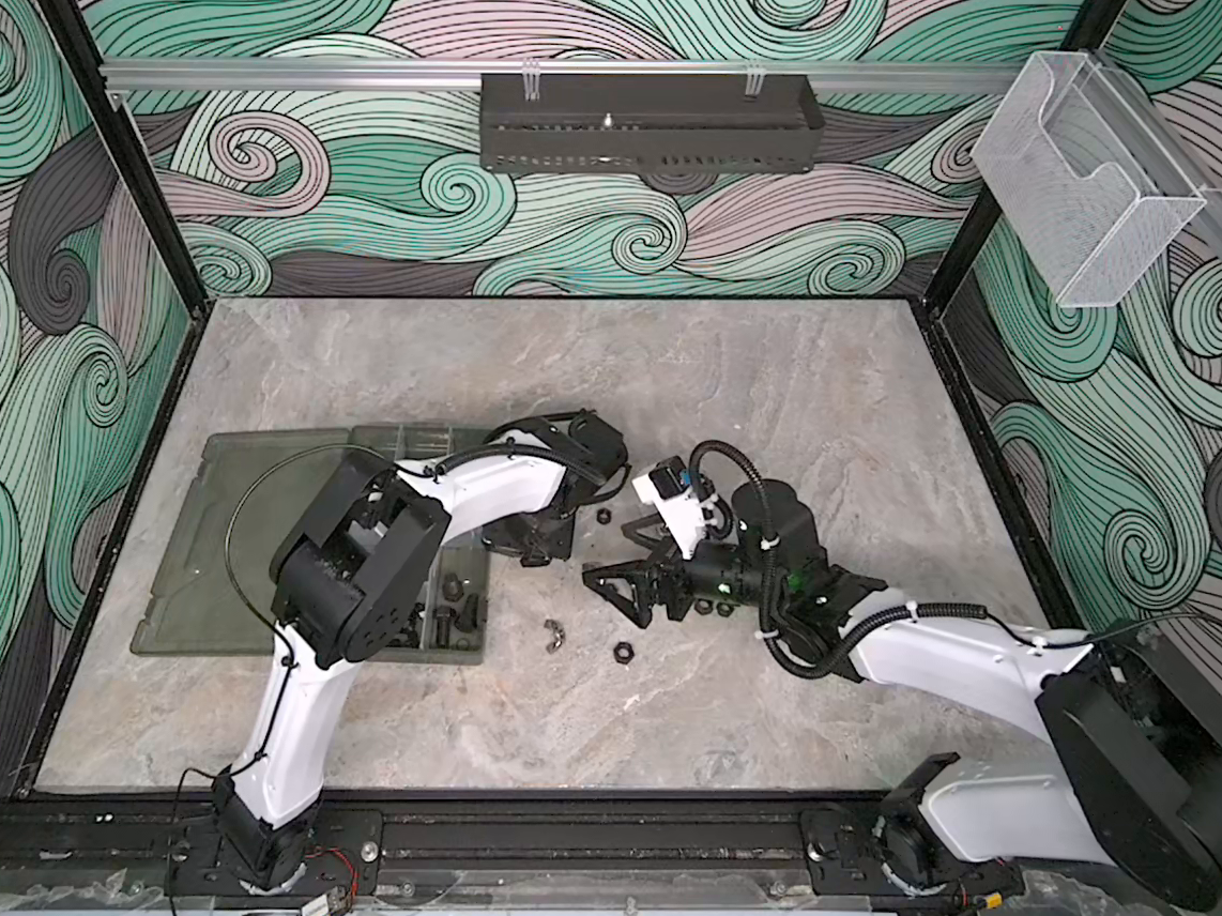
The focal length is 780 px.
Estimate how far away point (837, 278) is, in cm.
125.6
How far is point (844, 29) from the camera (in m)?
0.94
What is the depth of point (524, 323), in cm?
120.8
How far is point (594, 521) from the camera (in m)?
0.99
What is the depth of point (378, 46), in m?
0.95
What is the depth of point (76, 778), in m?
0.80
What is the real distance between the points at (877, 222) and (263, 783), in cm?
107.4
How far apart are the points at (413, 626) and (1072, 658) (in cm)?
63.6
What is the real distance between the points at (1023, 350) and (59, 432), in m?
1.25
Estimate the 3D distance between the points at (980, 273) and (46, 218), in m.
1.27
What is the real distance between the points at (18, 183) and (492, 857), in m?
0.86
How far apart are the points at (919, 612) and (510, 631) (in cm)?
46.5
